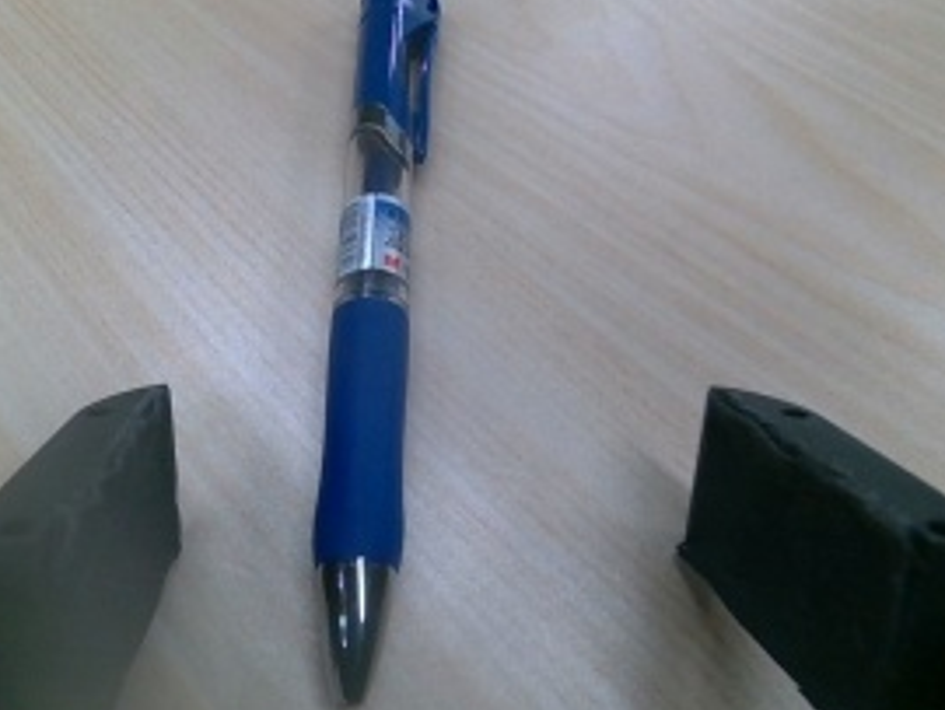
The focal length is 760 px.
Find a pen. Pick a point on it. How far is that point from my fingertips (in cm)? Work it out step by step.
Where the fingertips would meet: pixel (426, 435), depth ≈ 11.2 cm
Pen: pixel (358, 501), depth ≈ 9.9 cm
Forward = object depth - fingertip depth = 9.9 - 11.2 = -1.3 cm
Right of the fingertips ≈ -1.0 cm
Down from the fingertips ≈ 0.8 cm
Distance = √(forward² + right² + down²) = √((-1.3)² + (-1.0)² + 0.8²) = 1.8 cm
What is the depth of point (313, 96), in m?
0.150
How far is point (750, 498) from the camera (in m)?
0.080
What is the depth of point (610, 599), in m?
0.101
